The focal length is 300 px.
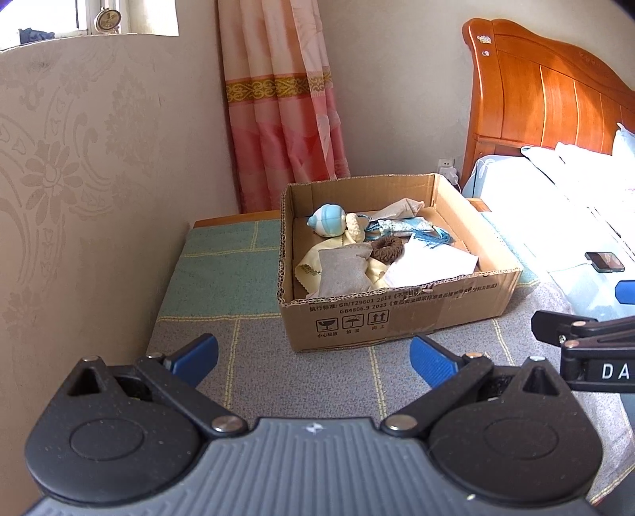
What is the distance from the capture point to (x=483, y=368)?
0.080 meters

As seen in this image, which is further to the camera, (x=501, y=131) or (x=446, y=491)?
(x=501, y=131)

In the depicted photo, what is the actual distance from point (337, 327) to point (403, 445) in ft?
0.729

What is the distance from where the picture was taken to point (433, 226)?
41.2 cm

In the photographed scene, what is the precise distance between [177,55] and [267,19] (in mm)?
330

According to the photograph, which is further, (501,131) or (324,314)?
(501,131)

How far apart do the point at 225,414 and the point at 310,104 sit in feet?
2.770

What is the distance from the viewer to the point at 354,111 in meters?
1.098

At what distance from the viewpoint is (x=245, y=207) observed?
885 mm

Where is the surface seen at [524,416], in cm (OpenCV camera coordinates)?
(5.1, 3.7, 5.2)

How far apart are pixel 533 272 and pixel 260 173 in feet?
2.406

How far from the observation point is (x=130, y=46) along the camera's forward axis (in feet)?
0.845

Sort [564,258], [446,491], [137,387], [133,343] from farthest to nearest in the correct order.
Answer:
[564,258] > [133,343] > [137,387] > [446,491]

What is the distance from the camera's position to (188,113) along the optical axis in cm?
48.8

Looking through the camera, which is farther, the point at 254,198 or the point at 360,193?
the point at 254,198

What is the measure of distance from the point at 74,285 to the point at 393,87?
1248 mm

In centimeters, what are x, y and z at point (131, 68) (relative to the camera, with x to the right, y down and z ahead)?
(-24.9, -27.0, 27.5)

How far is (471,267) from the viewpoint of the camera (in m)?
0.332

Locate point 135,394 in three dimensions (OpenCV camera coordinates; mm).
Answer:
(-60, 42, 79)

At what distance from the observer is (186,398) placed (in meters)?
0.068

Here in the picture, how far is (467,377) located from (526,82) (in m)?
1.396

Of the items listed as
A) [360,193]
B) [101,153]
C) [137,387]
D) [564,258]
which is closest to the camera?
[137,387]

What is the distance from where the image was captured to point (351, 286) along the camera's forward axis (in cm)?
31.1
